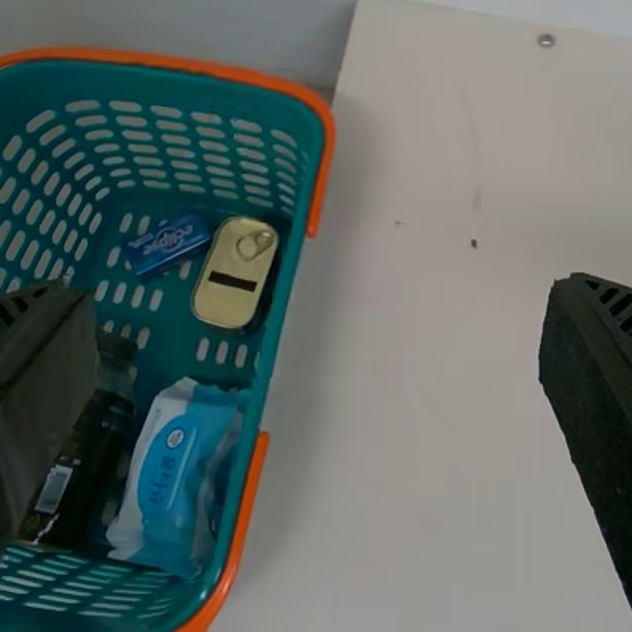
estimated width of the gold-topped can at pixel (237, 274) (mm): 56
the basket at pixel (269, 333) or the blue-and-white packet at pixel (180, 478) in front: basket
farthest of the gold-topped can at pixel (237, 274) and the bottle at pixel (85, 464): gold-topped can
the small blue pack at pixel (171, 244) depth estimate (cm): 58
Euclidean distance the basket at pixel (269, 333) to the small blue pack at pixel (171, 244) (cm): 25
